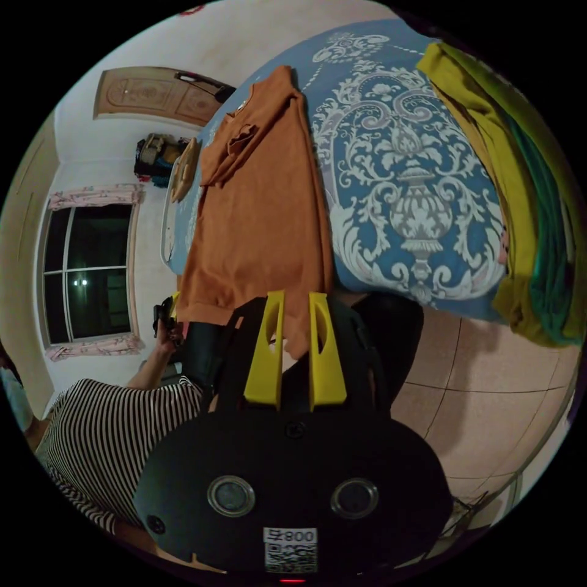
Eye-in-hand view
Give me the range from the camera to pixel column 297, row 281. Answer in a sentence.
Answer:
Seen from the camera, pixel column 297, row 281 lies at a depth of 30.8 cm.
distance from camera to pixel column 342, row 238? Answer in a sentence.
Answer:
The camera sees pixel column 342, row 238 at a depth of 23.2 cm.
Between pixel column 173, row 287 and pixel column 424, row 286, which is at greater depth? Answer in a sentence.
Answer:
Of pixel column 173, row 287 and pixel column 424, row 286, the one sitting further away is pixel column 173, row 287.
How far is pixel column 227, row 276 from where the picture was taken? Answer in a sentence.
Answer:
In camera coordinates, pixel column 227, row 276 has a depth of 48.1 cm.
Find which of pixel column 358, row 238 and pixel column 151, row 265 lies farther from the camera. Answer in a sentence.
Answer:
Of pixel column 358, row 238 and pixel column 151, row 265, the one sitting further away is pixel column 151, row 265.
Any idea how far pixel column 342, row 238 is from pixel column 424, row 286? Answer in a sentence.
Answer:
A straight line from pixel column 342, row 238 to pixel column 424, row 286 would be 12.9 cm long.
